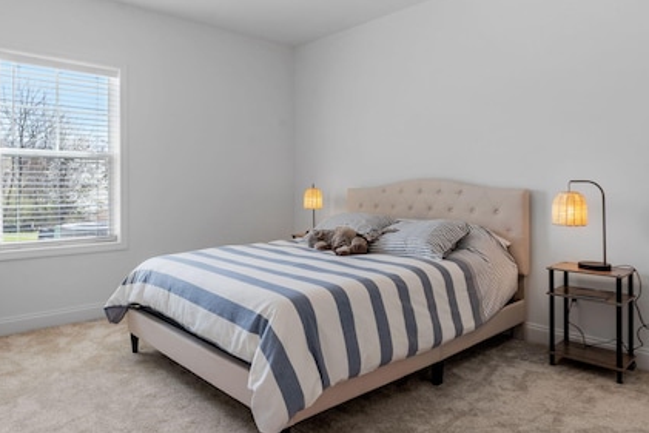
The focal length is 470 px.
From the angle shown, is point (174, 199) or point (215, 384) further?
point (174, 199)

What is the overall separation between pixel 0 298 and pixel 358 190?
305 centimetres

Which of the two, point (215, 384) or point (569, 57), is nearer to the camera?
point (215, 384)

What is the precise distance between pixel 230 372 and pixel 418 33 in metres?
3.21

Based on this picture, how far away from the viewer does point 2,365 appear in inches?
112

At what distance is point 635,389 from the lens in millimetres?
2798

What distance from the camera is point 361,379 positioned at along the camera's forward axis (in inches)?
90.9

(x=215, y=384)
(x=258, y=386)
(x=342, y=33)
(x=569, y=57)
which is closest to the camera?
(x=258, y=386)

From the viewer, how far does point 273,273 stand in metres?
2.59

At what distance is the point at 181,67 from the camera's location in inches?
169

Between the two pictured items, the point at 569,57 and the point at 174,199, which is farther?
the point at 174,199

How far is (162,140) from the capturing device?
420cm

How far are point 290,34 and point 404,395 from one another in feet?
12.0

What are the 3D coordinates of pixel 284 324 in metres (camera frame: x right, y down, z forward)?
(-0.18, 0.45, 2.02)

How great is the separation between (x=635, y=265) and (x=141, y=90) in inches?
154

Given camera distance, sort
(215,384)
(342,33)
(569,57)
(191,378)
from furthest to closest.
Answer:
(342,33)
(569,57)
(191,378)
(215,384)

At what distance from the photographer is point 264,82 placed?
4.96m

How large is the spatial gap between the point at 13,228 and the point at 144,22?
2.05 meters

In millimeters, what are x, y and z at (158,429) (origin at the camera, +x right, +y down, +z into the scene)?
(-776, 976, 2209)

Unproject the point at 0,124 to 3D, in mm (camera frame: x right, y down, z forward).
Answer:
(-2436, -696, 3352)

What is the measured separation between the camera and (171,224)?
14.2ft

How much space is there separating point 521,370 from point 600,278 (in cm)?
82

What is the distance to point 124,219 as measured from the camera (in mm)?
4001
